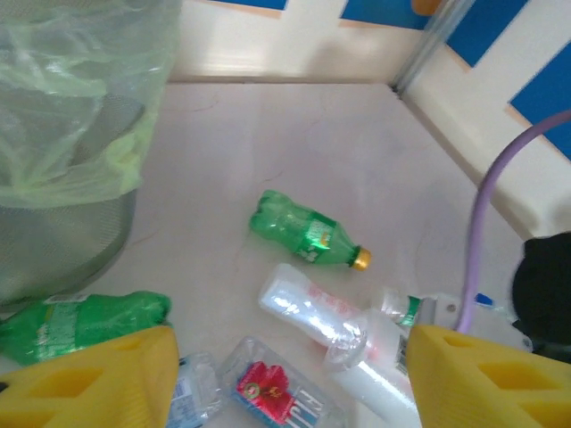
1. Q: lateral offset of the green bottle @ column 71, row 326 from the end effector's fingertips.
174 mm left
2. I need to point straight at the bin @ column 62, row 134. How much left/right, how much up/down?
114 mm left and 32 mm up
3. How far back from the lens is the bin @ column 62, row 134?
174 mm
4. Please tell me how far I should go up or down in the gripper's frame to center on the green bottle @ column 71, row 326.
130 mm down
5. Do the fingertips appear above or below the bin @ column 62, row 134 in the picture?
below
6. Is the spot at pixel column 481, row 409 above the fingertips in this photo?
no
